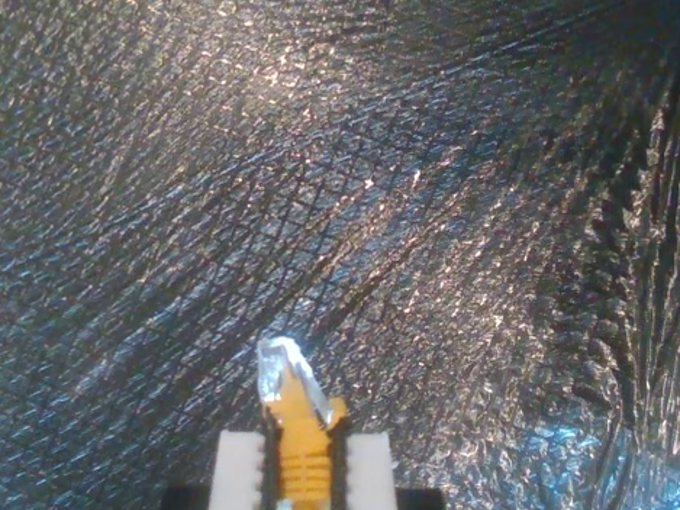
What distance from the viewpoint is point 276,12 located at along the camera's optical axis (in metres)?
0.37

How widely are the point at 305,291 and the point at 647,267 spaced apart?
140 mm

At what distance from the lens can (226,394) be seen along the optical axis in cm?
36.5

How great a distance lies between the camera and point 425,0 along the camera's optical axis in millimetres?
372

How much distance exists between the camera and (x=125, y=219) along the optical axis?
36.8cm

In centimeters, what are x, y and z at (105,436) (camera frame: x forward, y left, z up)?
(36.4, 9.7, -7.5)

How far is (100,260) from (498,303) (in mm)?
166

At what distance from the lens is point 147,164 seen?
14.53 inches

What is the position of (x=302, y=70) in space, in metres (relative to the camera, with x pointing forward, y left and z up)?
(0.370, 0.016, 0.077)

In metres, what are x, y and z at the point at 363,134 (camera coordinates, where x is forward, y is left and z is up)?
(0.370, -0.010, 0.051)

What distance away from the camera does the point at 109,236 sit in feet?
1.21

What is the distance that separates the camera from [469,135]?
1.214 feet

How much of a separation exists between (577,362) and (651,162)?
0.09 m

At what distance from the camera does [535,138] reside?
370 millimetres

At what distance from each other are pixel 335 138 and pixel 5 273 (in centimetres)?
14.9

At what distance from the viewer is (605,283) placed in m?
0.36

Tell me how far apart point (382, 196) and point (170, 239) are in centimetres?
9.0

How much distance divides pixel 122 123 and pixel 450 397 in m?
0.18
